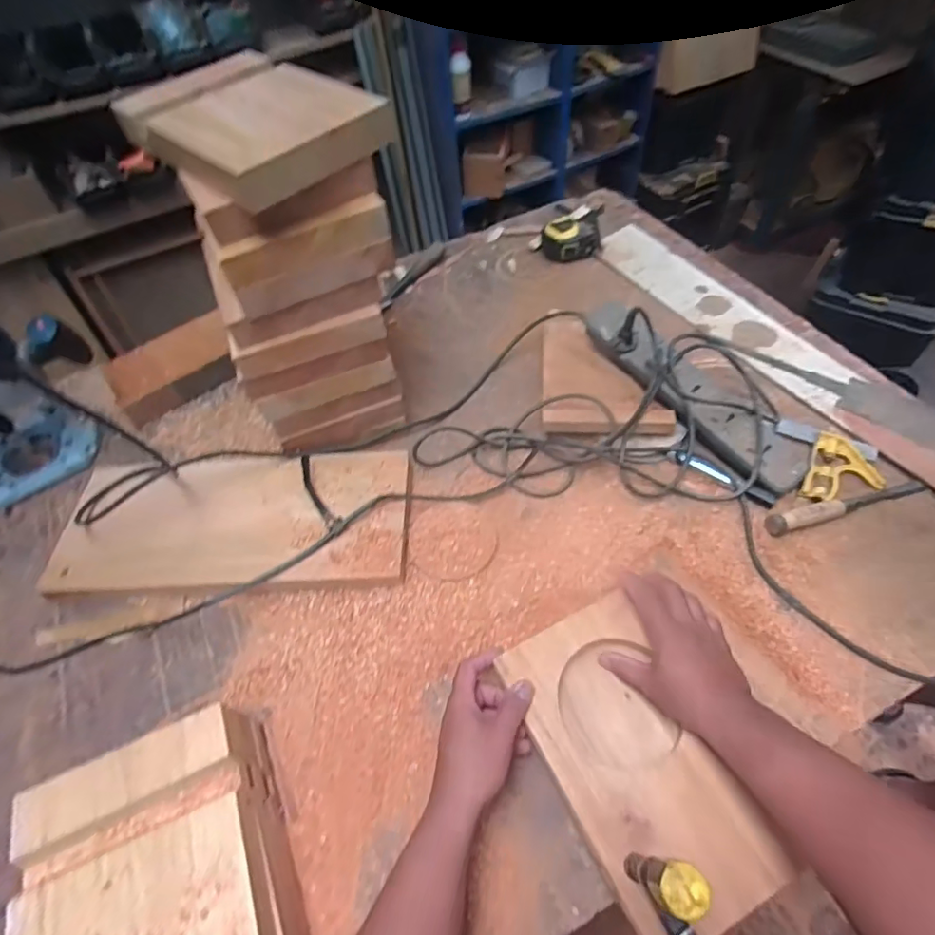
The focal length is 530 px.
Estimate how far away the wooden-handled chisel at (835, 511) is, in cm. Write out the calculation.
Edge pixels: (764, 527), (926, 487)
Real span: about 20.0 cm
Span in the image = sqrt((926 - 764)^2 + (527 - 487)^2) = 167 px
Depth = focal length * real span / span in the image = 530 * 20.0 / 167 = 63.5 cm
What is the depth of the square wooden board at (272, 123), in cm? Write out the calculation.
Edge pixels: (113, 103), (395, 137)
Real span: about 29.1 cm
Span in the image = sqrt((395 - 113)^2 + (137 - 103)^2) = 284 px
Depth = focal length * real span / span in the image = 530 * 29.1 / 284 = 54.3 cm
